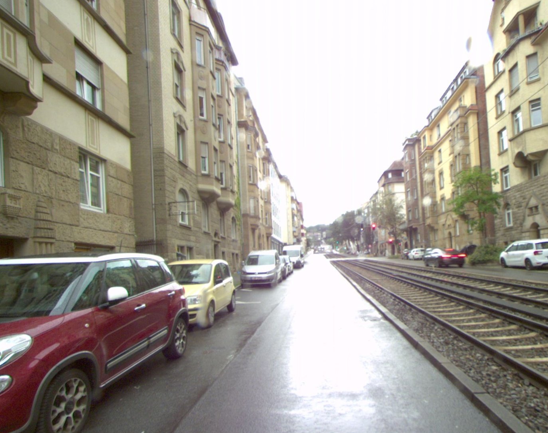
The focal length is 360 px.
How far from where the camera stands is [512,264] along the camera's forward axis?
19837mm

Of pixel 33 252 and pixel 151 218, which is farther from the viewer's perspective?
pixel 151 218

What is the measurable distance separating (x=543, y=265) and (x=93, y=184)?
2065 cm

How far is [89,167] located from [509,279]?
1686cm

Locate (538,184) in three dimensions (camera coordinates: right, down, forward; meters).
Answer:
(19.35, -2.35, 24.68)

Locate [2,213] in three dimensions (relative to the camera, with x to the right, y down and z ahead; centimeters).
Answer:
(-571, 0, 867)

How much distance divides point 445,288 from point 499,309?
15.2 ft

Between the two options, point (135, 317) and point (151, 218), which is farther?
point (151, 218)

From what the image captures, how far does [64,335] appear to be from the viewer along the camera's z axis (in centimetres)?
345

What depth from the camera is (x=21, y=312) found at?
4861 mm

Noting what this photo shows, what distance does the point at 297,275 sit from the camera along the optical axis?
1031 inches

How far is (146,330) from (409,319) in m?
6.08

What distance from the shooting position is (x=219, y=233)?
25.5 metres

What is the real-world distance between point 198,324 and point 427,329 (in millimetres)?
4772

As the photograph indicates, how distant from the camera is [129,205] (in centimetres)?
1405

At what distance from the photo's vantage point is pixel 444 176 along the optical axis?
44495 mm

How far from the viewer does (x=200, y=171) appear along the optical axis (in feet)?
72.0

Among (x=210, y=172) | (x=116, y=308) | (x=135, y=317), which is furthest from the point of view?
(x=210, y=172)

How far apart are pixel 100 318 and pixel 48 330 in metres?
0.49

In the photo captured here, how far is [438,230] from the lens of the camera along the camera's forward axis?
47.4m

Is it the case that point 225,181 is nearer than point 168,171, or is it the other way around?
point 168,171

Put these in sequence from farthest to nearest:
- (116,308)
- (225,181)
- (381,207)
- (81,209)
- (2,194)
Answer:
(381,207) → (225,181) → (81,209) → (2,194) → (116,308)

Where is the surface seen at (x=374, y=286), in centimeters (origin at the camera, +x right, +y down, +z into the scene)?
(454, 313, 1555)
